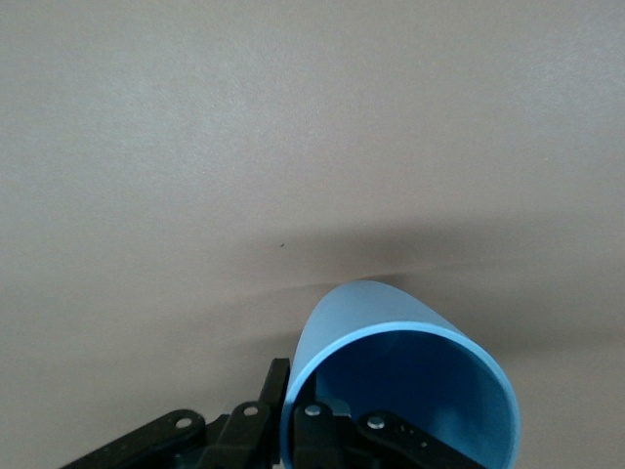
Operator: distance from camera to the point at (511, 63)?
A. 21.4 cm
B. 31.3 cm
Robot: A
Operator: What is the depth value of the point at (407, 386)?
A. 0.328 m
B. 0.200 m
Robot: B
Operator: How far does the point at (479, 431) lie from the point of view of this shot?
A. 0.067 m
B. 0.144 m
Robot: B
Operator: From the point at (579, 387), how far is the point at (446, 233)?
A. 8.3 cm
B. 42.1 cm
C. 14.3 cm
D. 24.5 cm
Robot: C
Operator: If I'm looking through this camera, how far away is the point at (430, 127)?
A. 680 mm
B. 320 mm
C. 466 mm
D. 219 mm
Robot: D
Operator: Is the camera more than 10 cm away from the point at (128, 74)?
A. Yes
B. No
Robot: A
